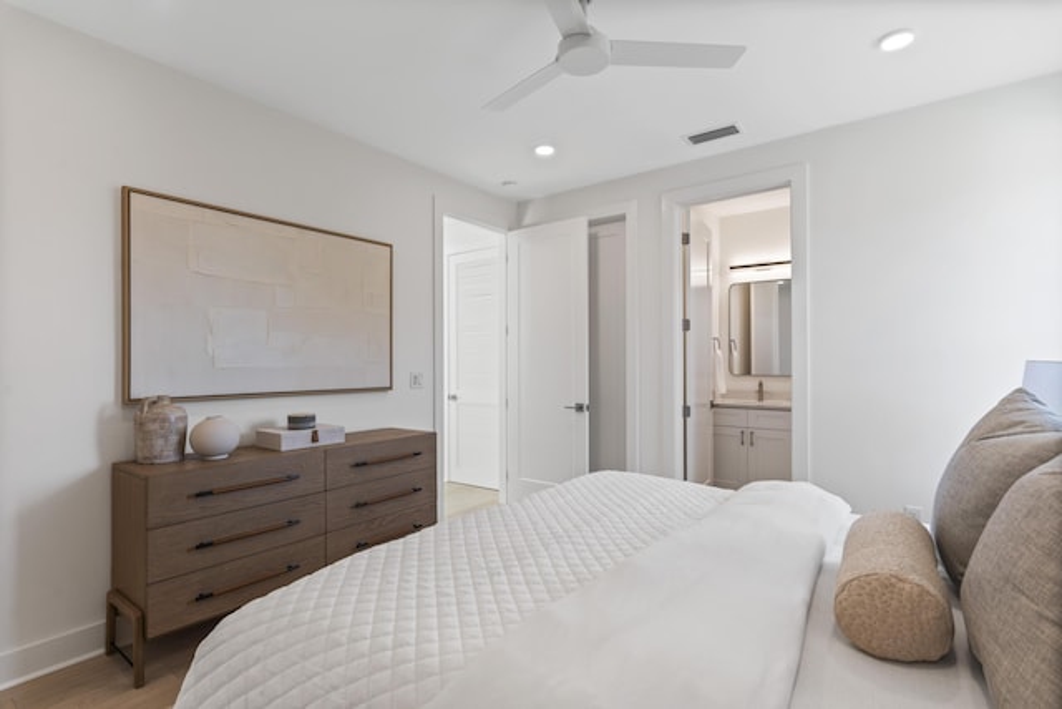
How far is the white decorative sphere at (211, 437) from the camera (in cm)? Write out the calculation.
Endpoints: (188, 437), (240, 437)
Real size ≈ 21.6 cm
Size in pixels = 240 - 188 = 52 px
Focal length ≈ 520 px
Depth = focal length · real size / size in pixels = 520 · 21.6 / 52 = 216.0 cm
